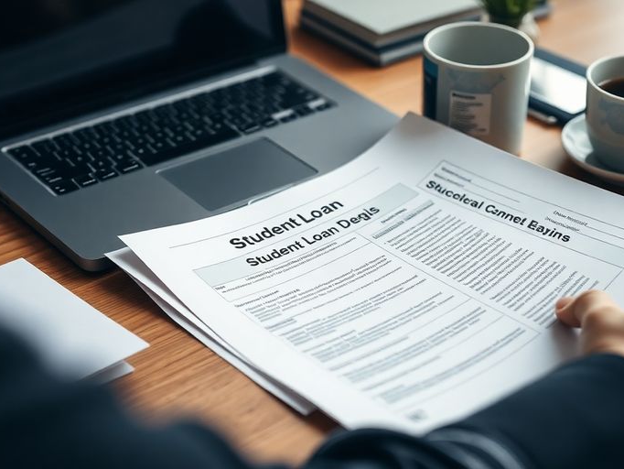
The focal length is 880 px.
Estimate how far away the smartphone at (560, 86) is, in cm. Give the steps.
Opposite edges: (557, 54), (557, 124)
True size across the view ~ 8.0 cm
Size in the image = 124 - 54 = 70 px
Distance from the camera = focal length * true size / size in the image = 880 * 8.0 / 70 = 100.6 cm
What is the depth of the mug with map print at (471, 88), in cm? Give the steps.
Opposite edges: (491, 22), (491, 145)
True size across the view ~ 12.5 cm
Size in the image = 145 - 22 = 123 px
Distance from the camera = focal length * true size / size in the image = 880 * 12.5 / 123 = 89.4 cm
